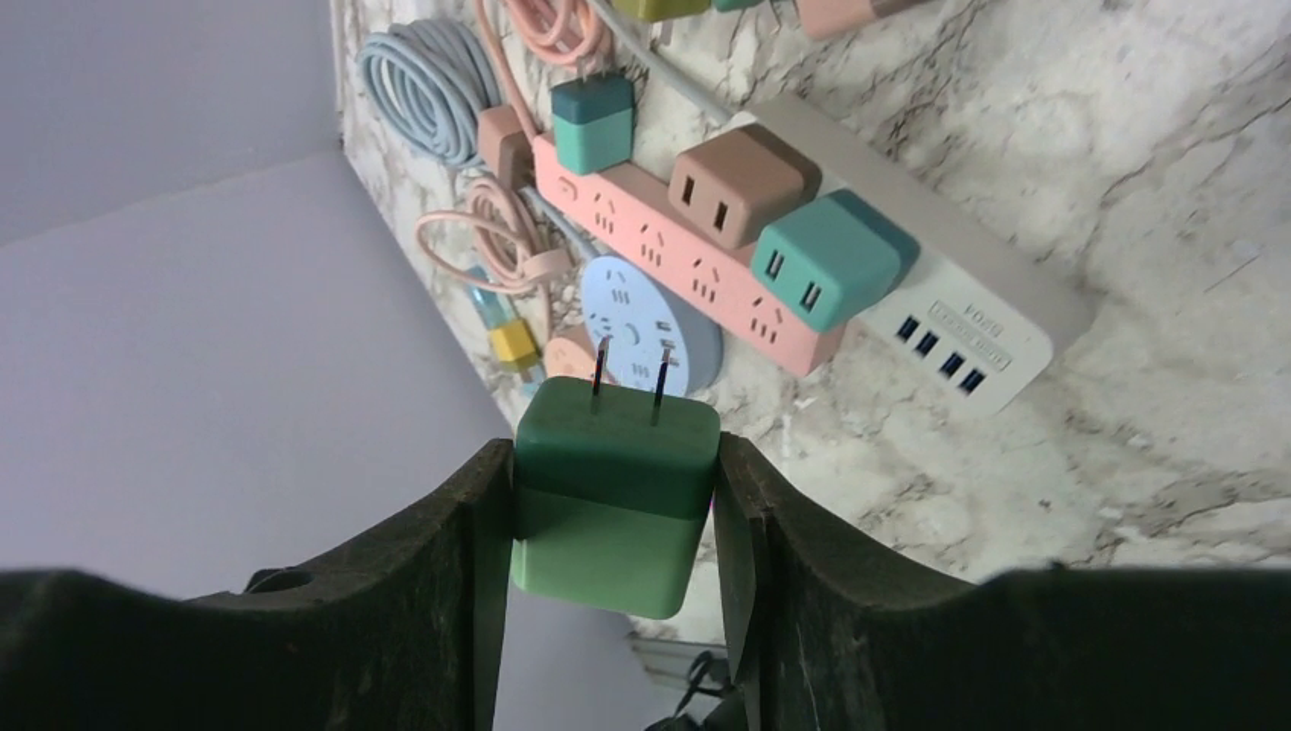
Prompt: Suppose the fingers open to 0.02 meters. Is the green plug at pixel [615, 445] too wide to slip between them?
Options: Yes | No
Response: Yes

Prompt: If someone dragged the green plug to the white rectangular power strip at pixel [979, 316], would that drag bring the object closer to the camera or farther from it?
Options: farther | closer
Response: farther

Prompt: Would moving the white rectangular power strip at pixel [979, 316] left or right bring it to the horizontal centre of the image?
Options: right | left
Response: left

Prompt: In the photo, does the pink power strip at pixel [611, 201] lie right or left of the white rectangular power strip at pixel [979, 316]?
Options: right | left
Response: left

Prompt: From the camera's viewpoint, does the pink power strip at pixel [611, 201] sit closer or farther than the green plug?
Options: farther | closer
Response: farther

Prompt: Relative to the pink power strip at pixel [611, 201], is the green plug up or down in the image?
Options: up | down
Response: down

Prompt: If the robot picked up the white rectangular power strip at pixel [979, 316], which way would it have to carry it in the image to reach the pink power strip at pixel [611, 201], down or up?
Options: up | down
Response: up

